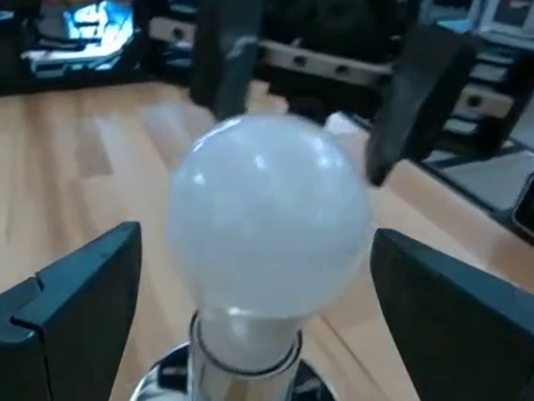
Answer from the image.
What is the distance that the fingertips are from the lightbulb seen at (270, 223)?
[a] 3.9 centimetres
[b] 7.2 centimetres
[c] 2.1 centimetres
c

